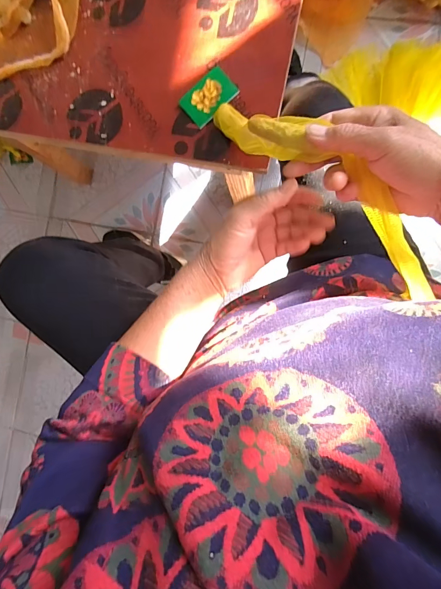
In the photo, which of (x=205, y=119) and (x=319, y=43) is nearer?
(x=205, y=119)

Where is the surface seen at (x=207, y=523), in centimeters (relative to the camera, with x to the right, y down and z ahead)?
(-0.6, 10.5, 15.2)

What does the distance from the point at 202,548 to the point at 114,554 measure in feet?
0.175

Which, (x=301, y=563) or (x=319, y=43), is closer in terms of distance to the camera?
(x=301, y=563)

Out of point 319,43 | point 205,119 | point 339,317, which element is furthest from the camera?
point 319,43

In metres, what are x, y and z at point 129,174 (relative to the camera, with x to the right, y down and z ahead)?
(-0.251, -0.331, 0.914)

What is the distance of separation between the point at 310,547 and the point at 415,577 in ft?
0.141

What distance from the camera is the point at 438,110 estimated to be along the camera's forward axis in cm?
75.1

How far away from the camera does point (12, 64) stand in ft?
1.381

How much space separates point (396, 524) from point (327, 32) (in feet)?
3.433

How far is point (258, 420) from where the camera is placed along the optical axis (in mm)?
182

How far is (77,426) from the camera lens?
0.278 metres

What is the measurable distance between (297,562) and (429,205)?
0.249m

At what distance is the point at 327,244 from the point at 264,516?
0.348 m

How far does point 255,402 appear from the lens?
0.193m

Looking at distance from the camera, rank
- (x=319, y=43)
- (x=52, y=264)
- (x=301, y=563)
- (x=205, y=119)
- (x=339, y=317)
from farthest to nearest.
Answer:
(x=319, y=43)
(x=52, y=264)
(x=205, y=119)
(x=339, y=317)
(x=301, y=563)

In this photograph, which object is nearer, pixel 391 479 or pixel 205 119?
pixel 391 479

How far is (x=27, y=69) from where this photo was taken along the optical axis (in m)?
0.424

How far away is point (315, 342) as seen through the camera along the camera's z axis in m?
0.223

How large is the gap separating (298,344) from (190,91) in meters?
0.329

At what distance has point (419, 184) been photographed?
24.3 centimetres

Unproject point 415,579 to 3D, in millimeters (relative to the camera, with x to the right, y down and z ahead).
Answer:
(66, 96, 112)

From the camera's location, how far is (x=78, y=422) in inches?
11.05
